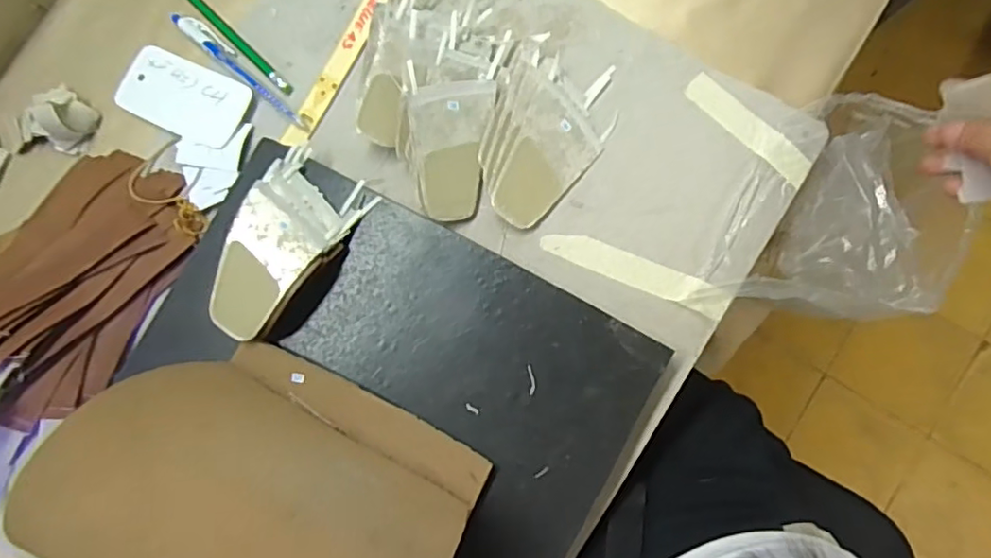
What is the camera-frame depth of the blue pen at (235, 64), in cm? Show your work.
Edge pixels: (175, 13), (304, 125)
True span across the view ≈ 12.3 cm
Span in the image = √((304 − 175)² + (125 − 13)²) = 171 px
Focal length ≈ 590 px
Distance from the camera = focal length × true span ÷ span in the image = 590 × 12.3 ÷ 171 = 42.4 cm
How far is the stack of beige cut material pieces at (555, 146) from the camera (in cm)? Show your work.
Edge pixels: (580, 98), (489, 201)
True span across the view ≈ 9.2 cm
Span in the image = √((580 − 489)² + (201 − 98)²) = 137 px
Distance from the camera = focal length × true span ÷ span in the image = 590 × 9.2 ÷ 137 = 39.6 cm
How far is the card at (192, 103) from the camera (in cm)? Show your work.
Edge pixels: (126, 73), (241, 122)
True span across the view ≈ 9.1 cm
Span in the image = √((241 − 126)² + (122 − 73)²) = 125 px
Distance from the camera = focal length × true span ÷ span in the image = 590 × 9.1 ÷ 125 = 43.0 cm
